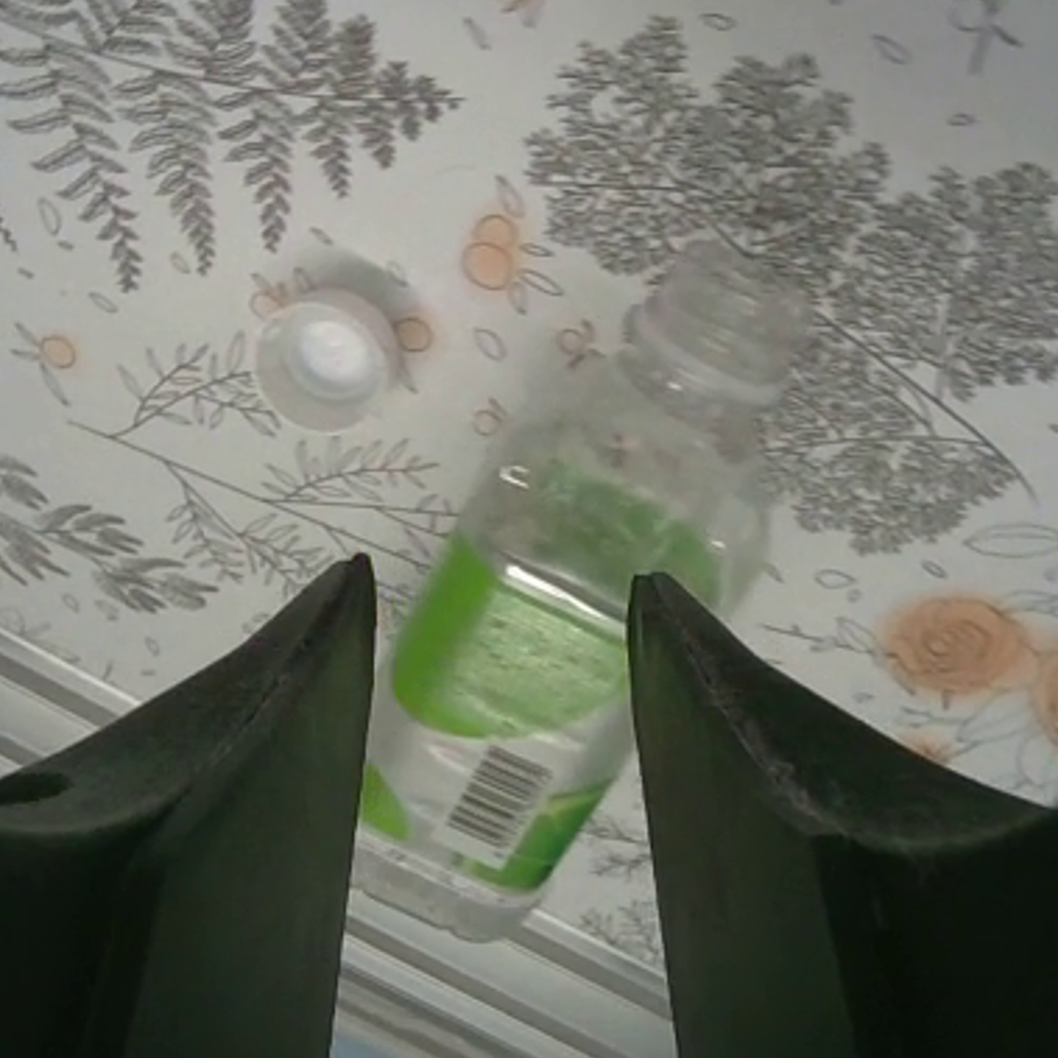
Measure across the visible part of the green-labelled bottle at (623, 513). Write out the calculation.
True size ≈ 16.2 cm
Edge pixels: (410, 913), (756, 265)
Apparent size = √((756 − 410)² + (913 − 265)²) = 735 px
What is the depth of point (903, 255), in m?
0.224
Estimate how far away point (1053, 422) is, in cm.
23.3
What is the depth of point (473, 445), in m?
0.258
